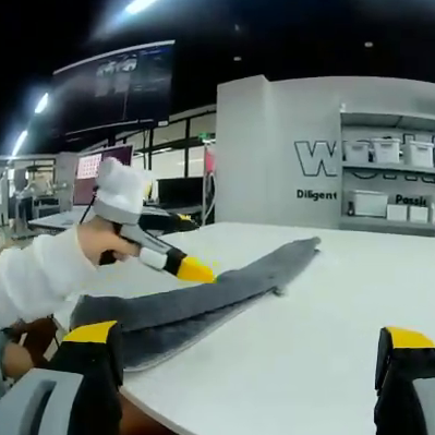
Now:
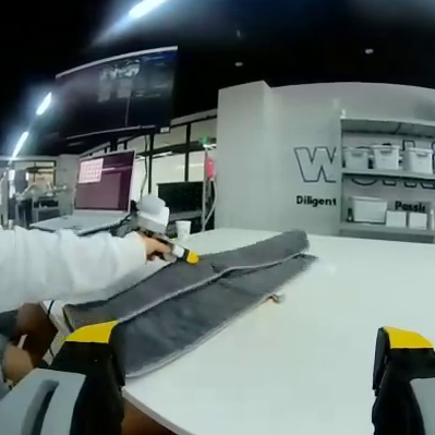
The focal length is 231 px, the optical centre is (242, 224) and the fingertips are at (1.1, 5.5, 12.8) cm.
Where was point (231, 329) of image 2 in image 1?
[232, 326]
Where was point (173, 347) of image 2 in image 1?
[172, 343]
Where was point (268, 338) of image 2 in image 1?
[271, 334]
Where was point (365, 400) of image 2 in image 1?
[368, 400]
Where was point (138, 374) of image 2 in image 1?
[138, 370]
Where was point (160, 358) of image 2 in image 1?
[159, 354]
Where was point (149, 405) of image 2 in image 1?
[148, 403]
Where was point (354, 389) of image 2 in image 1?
[357, 389]
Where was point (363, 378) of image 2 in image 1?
[366, 377]
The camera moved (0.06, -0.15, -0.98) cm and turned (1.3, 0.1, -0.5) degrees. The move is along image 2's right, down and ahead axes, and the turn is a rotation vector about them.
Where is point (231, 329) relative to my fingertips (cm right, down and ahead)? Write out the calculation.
Same point in image 1: (232, 326)
Lens distortion: small
Corrected for the turn = (232, 326) rotated by (-1.3, -0.1, 0.5) degrees = (231, 332)
Shift in y = 332 - 329 = 3 px, too small to triangulate
Depth by eye ≈ 34.3 cm
Right of the camera ≈ -1.7 cm
Down from the camera ≈ 16.9 cm
From the fingertips = (right, down, depth) - fingertips = (-1.7, 16.9, 34.3) - (1.1, 5.5, 12.8) = (-2.8, 11.4, 21.5) cm
Would closing now pinch that exact spot? no
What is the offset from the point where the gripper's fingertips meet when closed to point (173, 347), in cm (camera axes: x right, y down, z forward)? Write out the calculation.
Same point in image 1: (172, 343)
Lens distortion: too large to triangulate
Depth by eye ≈ 27.6 cm
Right of the camera ≈ -9.4 cm
Down from the camera ≈ 17.0 cm
From the fingertips = (right, down, depth) - fingertips = (-9.4, 17.0, 27.6) - (1.1, 5.5, 12.8) = (-10.5, 11.5, 14.8) cm
Would closing now pinch that exact spot? no
